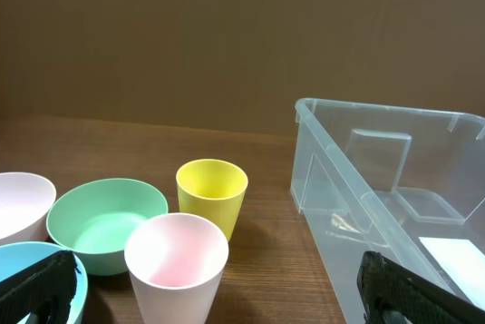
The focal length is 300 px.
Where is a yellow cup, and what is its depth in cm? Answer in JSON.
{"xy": [211, 179], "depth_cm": 35.1}
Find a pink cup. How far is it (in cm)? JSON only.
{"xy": [177, 246], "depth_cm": 26.4}
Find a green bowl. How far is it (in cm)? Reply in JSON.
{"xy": [96, 214], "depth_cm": 35.0}
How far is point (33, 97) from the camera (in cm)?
59.2
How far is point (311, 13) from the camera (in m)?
0.514
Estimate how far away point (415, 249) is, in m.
0.170
